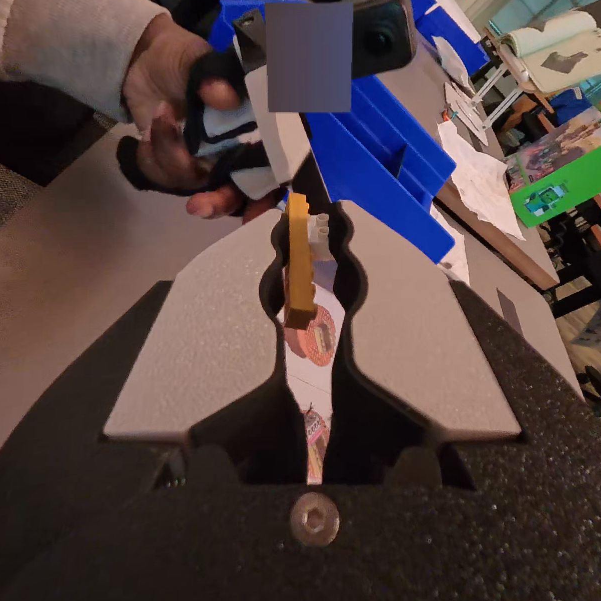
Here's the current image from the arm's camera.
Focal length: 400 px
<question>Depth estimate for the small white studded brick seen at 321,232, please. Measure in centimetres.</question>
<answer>13.0 cm</answer>
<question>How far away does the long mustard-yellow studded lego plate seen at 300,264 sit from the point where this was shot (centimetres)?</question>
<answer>12.2 cm</answer>
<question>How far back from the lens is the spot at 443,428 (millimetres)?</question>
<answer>66 mm</answer>
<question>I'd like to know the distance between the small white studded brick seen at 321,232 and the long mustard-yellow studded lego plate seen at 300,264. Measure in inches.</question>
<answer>0.6 in</answer>
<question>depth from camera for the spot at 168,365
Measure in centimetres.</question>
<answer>7.7 cm</answer>
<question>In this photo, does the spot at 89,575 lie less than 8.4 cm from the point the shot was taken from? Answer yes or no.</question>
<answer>yes</answer>
